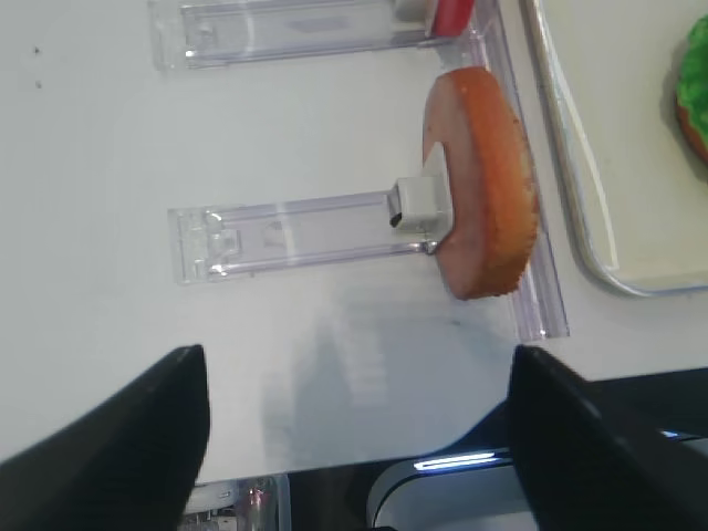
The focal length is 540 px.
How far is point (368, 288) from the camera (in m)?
0.270
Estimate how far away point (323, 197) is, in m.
0.278
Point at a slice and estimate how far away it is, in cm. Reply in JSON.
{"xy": [482, 257], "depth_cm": 19.2}
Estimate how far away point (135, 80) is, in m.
0.285
